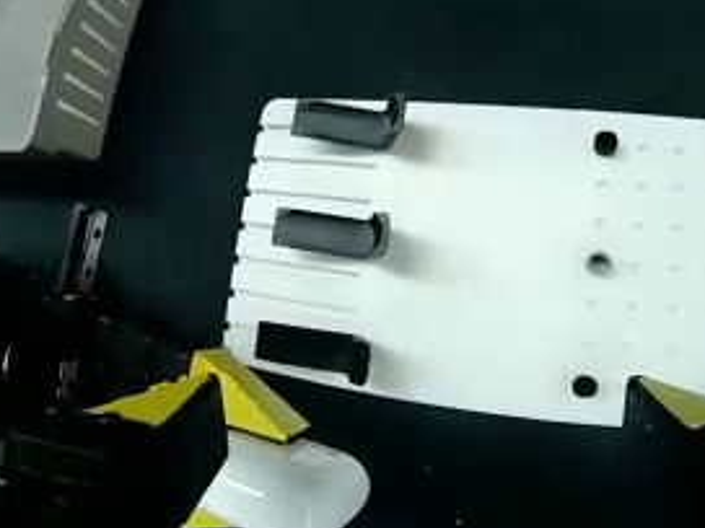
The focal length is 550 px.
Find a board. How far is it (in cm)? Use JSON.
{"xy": [519, 270], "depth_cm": 26.7}
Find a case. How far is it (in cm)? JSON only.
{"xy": [286, 487], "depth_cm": 12.4}
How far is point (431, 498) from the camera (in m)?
0.255
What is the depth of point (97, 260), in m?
0.175
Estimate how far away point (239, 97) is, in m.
0.343
